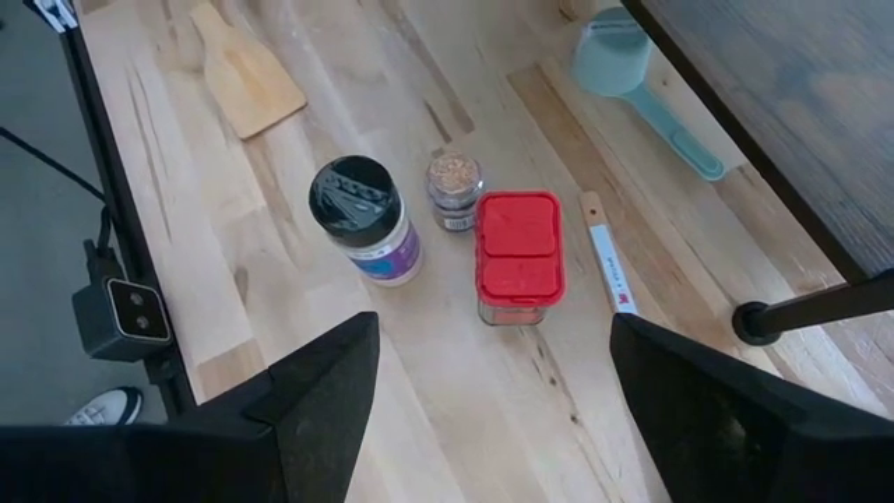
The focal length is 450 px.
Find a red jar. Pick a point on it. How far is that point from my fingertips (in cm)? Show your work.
Where the fingertips would meet: pixel (498, 331), depth: about 10.9 cm
Red jar: pixel (520, 266), depth: about 24.6 cm
Ahead = object depth - fingertip depth = 24.6 - 10.9 = 13.7 cm
Right of the fingertips: about 2.5 cm
Down from the fingertips: about -1.2 cm
Straight-line distance = sqrt(ahead^2 + right^2 + down^2) = sqrt(13.7^2 + 2.5^2 + (-1.2)^2) = 14.0 cm
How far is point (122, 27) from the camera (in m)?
0.423
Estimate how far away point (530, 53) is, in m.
0.386
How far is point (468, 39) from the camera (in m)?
0.395
